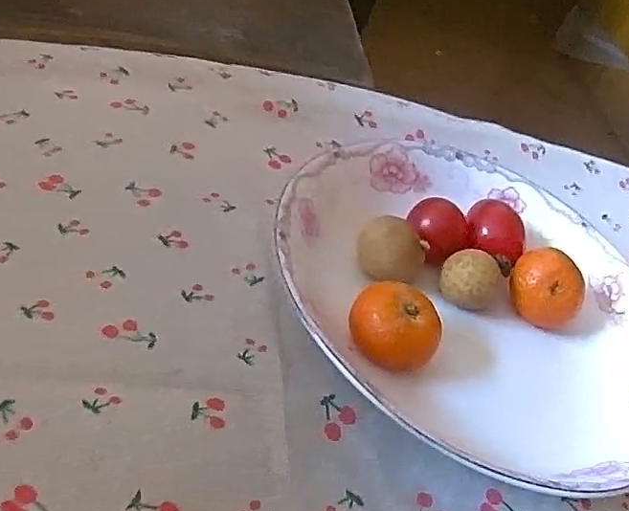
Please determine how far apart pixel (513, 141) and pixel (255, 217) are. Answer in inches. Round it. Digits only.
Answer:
8
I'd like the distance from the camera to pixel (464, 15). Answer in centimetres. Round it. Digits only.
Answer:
132
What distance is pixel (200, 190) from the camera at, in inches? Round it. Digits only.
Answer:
13
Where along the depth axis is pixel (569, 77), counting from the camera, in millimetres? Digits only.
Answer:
1298
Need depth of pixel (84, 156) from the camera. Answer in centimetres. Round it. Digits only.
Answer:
32
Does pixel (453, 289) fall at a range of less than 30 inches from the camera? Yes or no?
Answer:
yes
